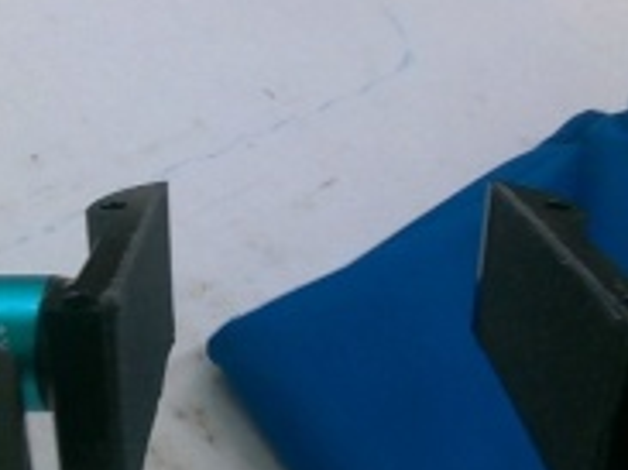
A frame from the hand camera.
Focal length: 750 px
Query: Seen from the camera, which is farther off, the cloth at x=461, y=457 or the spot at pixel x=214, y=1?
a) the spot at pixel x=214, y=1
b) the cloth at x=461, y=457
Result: a
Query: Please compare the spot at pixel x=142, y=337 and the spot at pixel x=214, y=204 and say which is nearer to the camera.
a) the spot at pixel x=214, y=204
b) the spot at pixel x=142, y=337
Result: b
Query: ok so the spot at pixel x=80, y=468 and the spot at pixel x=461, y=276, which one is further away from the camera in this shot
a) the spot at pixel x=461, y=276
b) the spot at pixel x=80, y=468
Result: a
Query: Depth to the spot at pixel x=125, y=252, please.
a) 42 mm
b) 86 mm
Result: b
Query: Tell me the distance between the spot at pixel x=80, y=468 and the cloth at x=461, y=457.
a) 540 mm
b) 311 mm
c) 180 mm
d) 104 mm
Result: d
